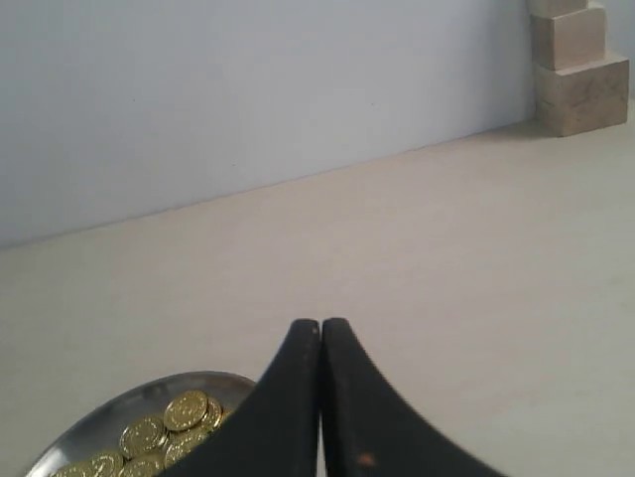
For this image, determine the depth of pixel column 66, row 156.
I'd say 26.0 inches.
Tell me the distance from the viewpoint to pixel column 515, row 184.
Depth: 22.1 inches.
What is the range offset of pixel column 68, row 342 behind pixel column 539, row 427?
7.5 inches more distance.
Which has the larger distance to the camera, pixel column 128, row 226 or pixel column 462, row 206?
It's pixel column 128, row 226.
